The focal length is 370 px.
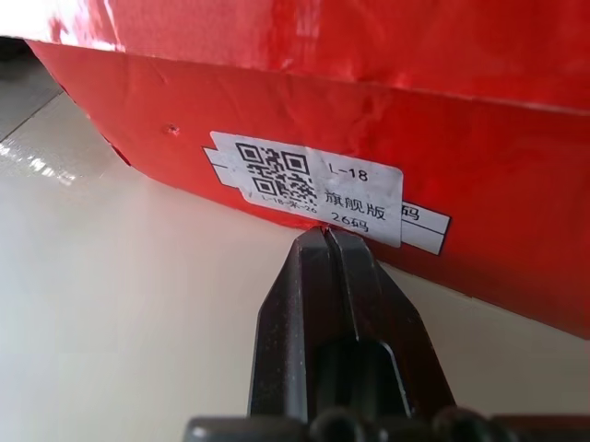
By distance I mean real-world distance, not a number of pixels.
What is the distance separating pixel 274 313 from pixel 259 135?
0.116 ft

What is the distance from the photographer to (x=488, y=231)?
6.9 cm

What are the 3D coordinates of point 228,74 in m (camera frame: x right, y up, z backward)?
(-0.011, 0.026, -0.063)

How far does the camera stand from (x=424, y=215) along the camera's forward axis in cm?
7.3

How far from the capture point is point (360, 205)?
0.080 metres

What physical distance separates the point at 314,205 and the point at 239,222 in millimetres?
36

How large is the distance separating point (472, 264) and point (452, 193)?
23mm

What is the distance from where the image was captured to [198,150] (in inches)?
3.60

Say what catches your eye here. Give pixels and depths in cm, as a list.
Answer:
- white label (303, 185): 8.4 cm

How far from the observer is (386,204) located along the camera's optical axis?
7.6 centimetres

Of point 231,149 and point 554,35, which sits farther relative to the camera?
point 231,149

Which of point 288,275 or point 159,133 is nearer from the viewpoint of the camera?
point 288,275

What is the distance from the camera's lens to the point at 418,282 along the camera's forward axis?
0.318 feet

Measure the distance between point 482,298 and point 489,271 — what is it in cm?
1.6

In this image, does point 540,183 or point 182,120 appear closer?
point 540,183

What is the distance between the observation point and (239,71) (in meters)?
0.062

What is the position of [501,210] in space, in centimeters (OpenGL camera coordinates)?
(3.6, 0.2, -6.3)

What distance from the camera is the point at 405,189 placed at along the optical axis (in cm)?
7.0
